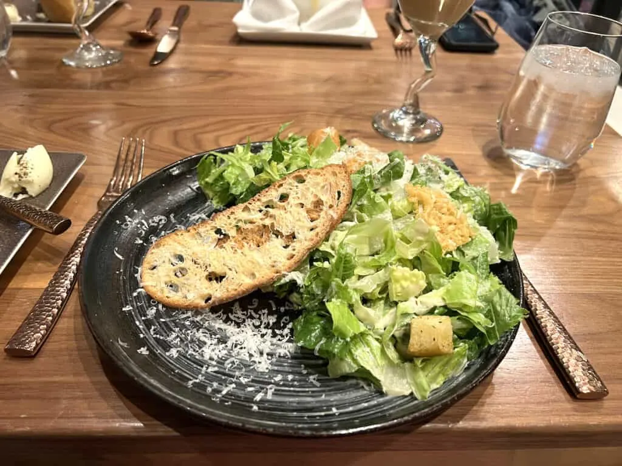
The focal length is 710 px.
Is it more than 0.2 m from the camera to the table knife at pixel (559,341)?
Yes.

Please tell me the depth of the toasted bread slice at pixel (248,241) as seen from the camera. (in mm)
471 mm.

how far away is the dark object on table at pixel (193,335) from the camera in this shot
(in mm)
420 mm.

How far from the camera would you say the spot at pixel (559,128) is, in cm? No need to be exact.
58 cm.

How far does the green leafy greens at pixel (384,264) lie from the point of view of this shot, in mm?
444 mm.

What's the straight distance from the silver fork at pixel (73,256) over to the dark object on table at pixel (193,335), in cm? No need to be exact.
11 cm.

